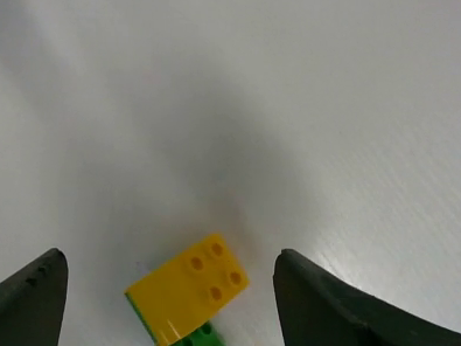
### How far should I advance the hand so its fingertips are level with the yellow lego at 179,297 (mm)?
18 mm

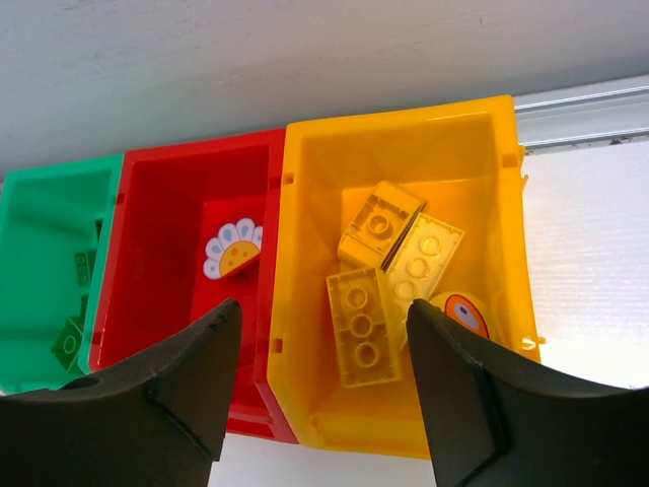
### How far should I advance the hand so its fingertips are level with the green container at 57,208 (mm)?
164 mm

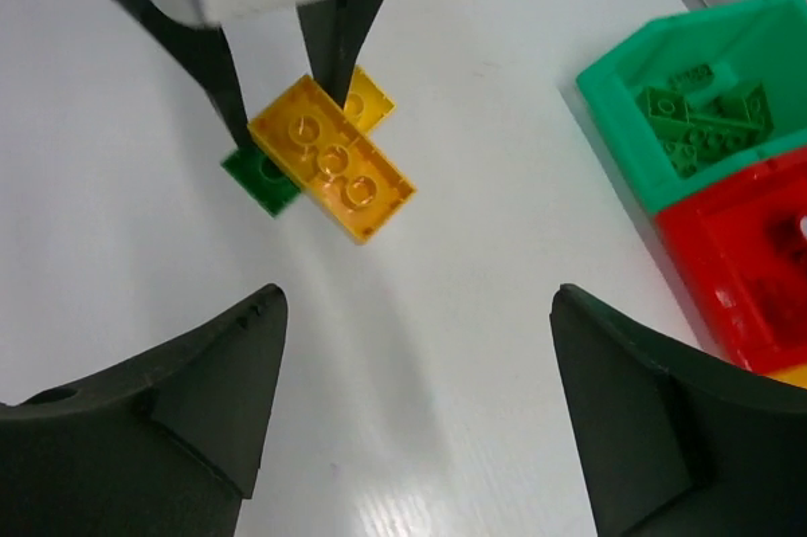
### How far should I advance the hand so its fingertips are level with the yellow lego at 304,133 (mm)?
86 mm

